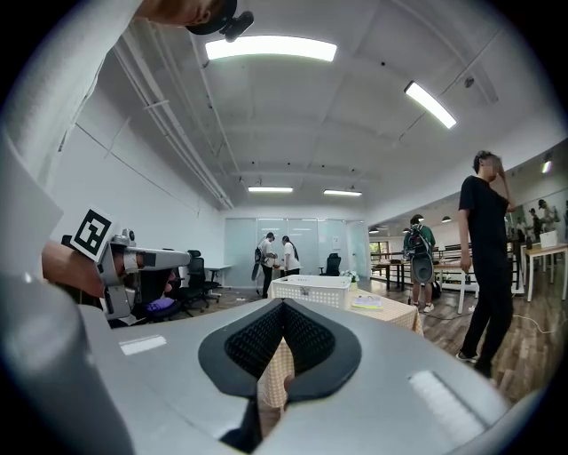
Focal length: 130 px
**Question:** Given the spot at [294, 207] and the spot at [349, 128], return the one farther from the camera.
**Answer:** It would be the spot at [294, 207].

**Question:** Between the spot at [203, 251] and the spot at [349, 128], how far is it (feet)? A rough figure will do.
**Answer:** Around 15 ft.

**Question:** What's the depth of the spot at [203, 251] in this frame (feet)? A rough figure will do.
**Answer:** The depth is 10 ft.

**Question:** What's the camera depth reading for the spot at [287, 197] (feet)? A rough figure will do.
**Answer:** About 15 ft.

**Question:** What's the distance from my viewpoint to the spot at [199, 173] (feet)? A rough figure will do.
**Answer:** The depth is 8 ft.

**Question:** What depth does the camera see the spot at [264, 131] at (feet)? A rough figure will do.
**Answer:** The camera is 8 ft from the spot at [264, 131].

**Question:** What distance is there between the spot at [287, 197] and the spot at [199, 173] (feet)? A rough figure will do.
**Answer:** I'd say 10 ft.

